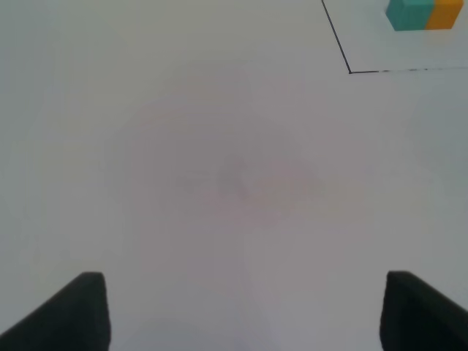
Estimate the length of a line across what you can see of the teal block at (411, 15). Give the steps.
Actual size ≈ 5.1 cm
Opposite edges: (387, 15), (430, 15)
Size in the image = 430 - 387 = 43 px
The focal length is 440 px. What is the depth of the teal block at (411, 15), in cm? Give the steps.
Depth = focal length · actual size / size in the image = 440 · 5.1 / 43 = 52.2 cm
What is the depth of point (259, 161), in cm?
42.5
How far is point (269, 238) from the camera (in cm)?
37.6
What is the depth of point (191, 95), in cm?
47.5
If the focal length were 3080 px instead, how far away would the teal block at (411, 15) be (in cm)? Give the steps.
Depth = focal length · actual size / size in the image = 3080 · 5.1 / 43 = 365.3 cm
